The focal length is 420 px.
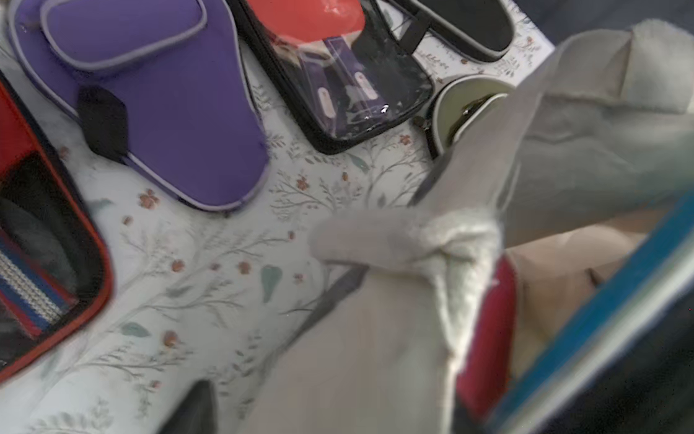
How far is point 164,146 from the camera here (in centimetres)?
35.2

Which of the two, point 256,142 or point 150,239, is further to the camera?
point 256,142

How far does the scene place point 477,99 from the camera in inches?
20.17

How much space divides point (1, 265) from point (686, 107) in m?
0.395

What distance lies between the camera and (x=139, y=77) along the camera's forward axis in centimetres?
35.7

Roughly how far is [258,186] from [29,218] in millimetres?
175

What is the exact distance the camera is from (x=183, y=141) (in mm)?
359

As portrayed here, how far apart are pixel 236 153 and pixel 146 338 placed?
0.523ft

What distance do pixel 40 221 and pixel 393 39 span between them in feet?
1.275

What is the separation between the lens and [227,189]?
363mm

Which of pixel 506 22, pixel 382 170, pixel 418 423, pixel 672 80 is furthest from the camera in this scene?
pixel 506 22

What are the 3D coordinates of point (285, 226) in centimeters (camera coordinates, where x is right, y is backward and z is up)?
(-5.9, -39.1, -0.7)

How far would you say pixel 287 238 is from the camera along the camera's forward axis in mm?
388

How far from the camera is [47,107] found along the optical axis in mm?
338

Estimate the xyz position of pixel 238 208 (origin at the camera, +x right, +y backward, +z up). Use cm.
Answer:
(-10.1, -37.7, 0.9)

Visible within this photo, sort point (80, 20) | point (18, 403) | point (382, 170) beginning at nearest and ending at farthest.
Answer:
point (18, 403) < point (80, 20) < point (382, 170)

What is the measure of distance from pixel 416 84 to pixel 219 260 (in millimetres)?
279

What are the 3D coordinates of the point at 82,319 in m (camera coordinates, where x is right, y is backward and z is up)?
(-0.186, -0.288, -0.066)

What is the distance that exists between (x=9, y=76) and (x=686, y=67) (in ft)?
1.530

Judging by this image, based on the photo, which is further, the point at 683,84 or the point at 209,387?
the point at 683,84

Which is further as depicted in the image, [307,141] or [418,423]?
[307,141]

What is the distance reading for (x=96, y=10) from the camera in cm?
35.0

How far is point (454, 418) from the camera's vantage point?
0.087 metres
